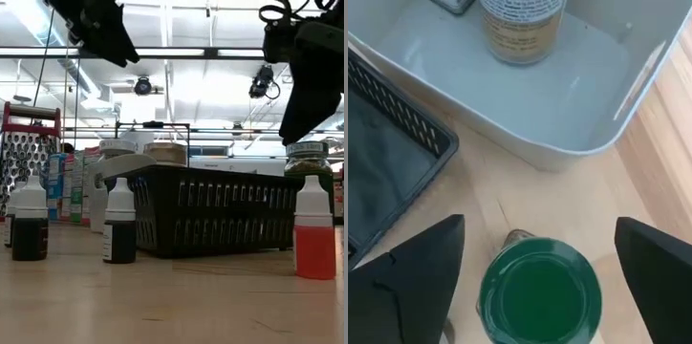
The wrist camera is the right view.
1. The green lid @ <538, 292>, left or right of the fingertips, and how much, in mm?
left: 3 millimeters
2. The brown-lidded jar @ <519, 23>, left or right of the fingertips, and how much, in mm?
left: 9 millimeters
3. Please tell me if, in the camera image, the end effector must shift up or down to be aimed at the green lid @ <538, 292>.
down
4. Compute the distance along the gripper's forward axis from the finger tips to the brown-lidded jar @ <519, 23>. [mm]
116 millimeters
5. Report the brown-lidded jar @ <519, 23>'s offset above or below the gripper's aim line in the gripper's own frame. [mm]
up: 76 millimeters
